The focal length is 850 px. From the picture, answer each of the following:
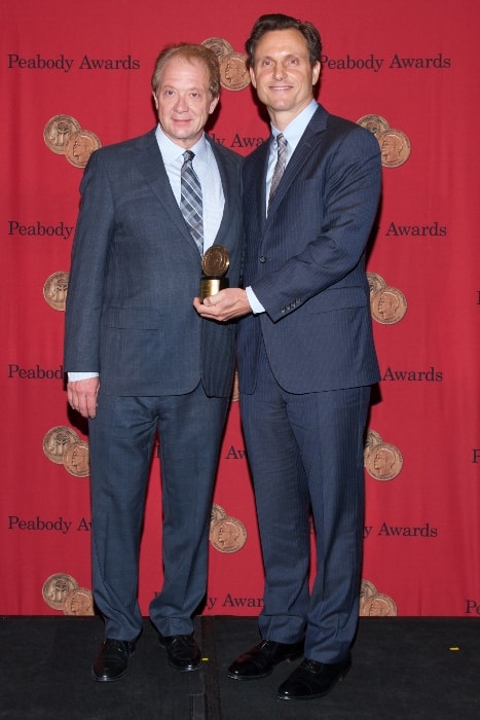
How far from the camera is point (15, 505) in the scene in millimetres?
3105

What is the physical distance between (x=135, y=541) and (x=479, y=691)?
3.48ft

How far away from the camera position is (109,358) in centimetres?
243

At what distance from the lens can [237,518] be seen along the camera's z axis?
10.3ft

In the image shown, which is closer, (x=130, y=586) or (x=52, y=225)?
(x=130, y=586)

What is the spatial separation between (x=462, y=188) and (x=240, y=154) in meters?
0.83

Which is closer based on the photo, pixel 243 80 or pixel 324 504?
pixel 324 504

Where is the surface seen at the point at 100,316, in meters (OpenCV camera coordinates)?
(-0.40, -0.13, 2.45)

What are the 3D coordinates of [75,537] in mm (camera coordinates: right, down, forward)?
(-606, 654, 3133)

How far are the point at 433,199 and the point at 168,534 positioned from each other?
150 centimetres

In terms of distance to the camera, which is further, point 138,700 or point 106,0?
point 106,0

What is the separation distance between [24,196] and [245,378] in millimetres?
1131

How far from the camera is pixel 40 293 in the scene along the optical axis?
3043mm

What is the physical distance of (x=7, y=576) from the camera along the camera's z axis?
3.14 metres

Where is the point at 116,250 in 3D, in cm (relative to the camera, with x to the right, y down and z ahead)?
(-36, -32, 245)

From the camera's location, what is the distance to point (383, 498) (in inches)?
123

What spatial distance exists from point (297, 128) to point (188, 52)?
370 mm

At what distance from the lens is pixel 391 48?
299 centimetres

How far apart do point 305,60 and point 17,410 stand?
158 centimetres

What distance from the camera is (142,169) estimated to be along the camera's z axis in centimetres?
242

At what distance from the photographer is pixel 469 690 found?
2.36 meters
